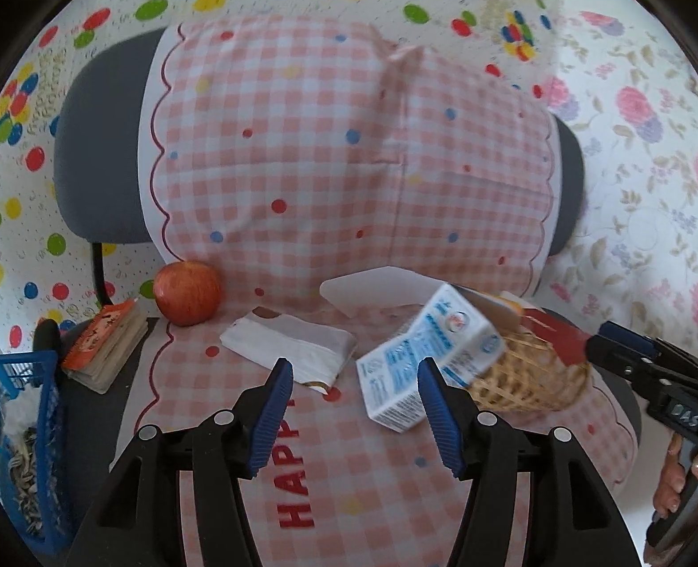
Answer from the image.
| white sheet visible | 1. |
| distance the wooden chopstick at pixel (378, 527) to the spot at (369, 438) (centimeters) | Wooden chopstick not found. |
